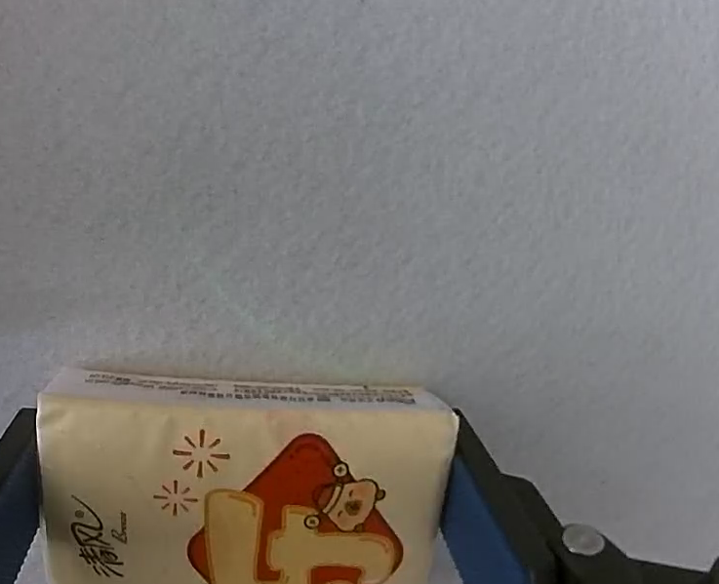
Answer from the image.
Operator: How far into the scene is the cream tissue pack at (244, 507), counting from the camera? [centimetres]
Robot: 10.1 centimetres
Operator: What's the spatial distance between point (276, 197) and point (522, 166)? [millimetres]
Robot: 54 millimetres
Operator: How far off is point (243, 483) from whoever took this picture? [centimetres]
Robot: 10.0 centimetres
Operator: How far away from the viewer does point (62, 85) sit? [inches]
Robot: 4.2 inches
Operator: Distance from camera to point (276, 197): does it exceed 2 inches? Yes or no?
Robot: yes
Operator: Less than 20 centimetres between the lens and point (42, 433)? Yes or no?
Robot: yes
